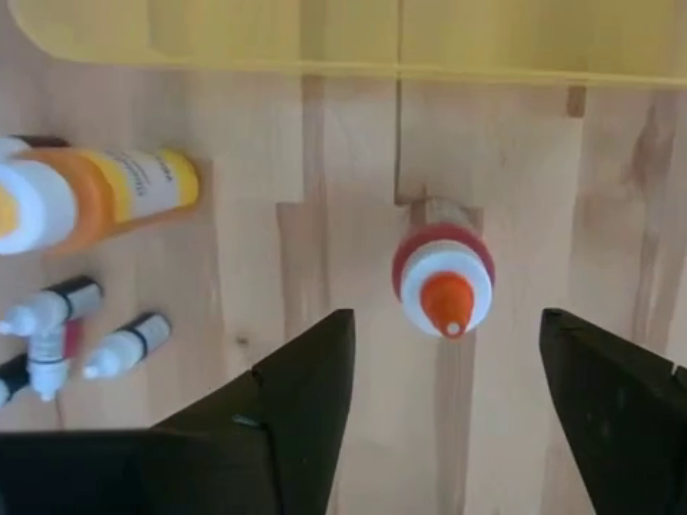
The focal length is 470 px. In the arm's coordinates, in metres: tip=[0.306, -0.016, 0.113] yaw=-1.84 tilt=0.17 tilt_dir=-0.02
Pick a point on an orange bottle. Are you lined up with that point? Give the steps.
Orange bottle: pixel (65, 198)
Going straight down, the gripper lands at: (444, 244)
Offset right in the image ≈ -0.119 m
Offset up in the image ≈ 0.028 m
Image right, in the arm's axes = (cos(yaw), sin(yaw)) = (cos(-1.84), sin(-1.84)) = (-0.266, -0.964)
Image up, in the arm's axes = (-sin(yaw), cos(yaw)) = (0.964, -0.266)
Move = offset right × image right + offset up × image up = -0.119 × (-0.266, -0.964) + 0.028 × (0.964, -0.266) = (0.059, 0.107) m
Target = tip + move = (0.306, -0.016) + (0.059, 0.107) = (0.365, 0.091) m
Length of the move = √(0.059² + 0.107²) = 0.122 m
Lined up (within 0.02 m)? 0.122 ≥ 0.02, so no
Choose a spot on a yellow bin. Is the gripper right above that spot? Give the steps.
Yellow bin: pixel (640, 42)
Going straight down, the gripper lands at: (444, 244)
Offset right in the image ≈ 0.087 m
Offset up in the image ≈ 0.095 m
Image right, in the arm's axes = (cos(yaw), sin(yaw)) = (cos(-1.84), sin(-1.84)) = (-0.266, -0.964)
Image up, in the arm's axes = (-sin(yaw), cos(yaw)) = (0.964, -0.266)
Move = offset right × image right + offset up × image up = 0.087 × (-0.266, -0.964) + 0.095 × (0.964, -0.266) = (0.068, -0.109) m
Target = tip + move = (0.306, -0.016) + (0.068, -0.109) = (0.374, -0.125) m
Length of the move = √(0.068² + (-0.109)²) = 0.128 m
Lined up (within 0.02 m)? 0.128 ≥ 0.02, so no
